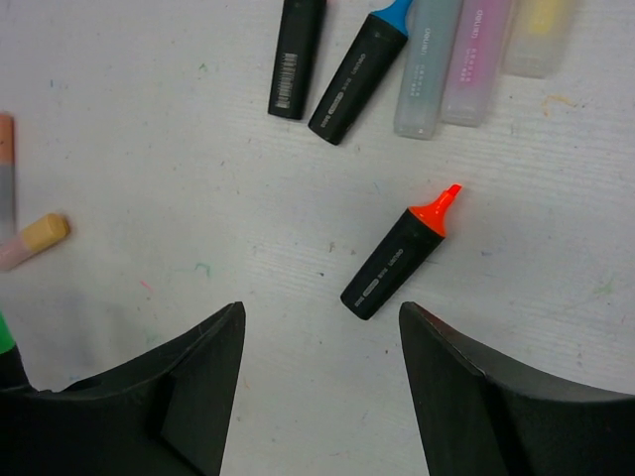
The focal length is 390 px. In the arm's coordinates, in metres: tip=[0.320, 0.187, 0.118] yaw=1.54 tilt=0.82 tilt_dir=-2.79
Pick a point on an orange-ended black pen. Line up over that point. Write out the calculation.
Orange-ended black pen: pixel (418, 233)
Going straight down, the gripper lands at: (380, 256)
Error right in the picture: about 0.022 m
Error up in the picture: about 0.015 m
Picture right, in the arm's axes = (cos(yaw), sin(yaw)) = (cos(1.54), sin(1.54)) = (0.031, 1.000)
Picture up, in the arm's axes = (-sin(yaw), cos(yaw)) = (-1.000, 0.031)
Move = error right * picture right + error up * picture up = 0.022 * (0.031, 1.000) + 0.015 * (-1.000, 0.031) = (-0.014, 0.022) m
Target = tip + move = (0.320, 0.187) + (-0.014, 0.022) = (0.306, 0.209) m
Distance to move = sqrt((-0.014)^2 + 0.022^2) = 0.026 m
Lined up to begin with (within 0.02 m)? 0.026 >= 0.02, so no
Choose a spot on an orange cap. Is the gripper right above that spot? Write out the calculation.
Orange cap: pixel (5, 119)
Going straight down, the gripper lands at: (380, 256)
Error right in the picture: about -0.349 m
Error up in the picture: about 0.103 m
Picture right, in the arm's axes = (cos(yaw), sin(yaw)) = (cos(1.54), sin(1.54)) = (0.031, 1.000)
Picture up, in the arm's axes = (-sin(yaw), cos(yaw)) = (-1.000, 0.031)
Move = error right * picture right + error up * picture up = -0.349 * (0.031, 1.000) + 0.103 * (-1.000, 0.031) = (-0.114, -0.346) m
Target = tip + move = (0.320, 0.187) + (-0.114, -0.346) = (0.206, -0.159) m
Distance to move = sqrt((-0.114)^2 + (-0.346)^2) = 0.364 m
Lined up (within 0.02 m)? 0.364 >= 0.02, so no
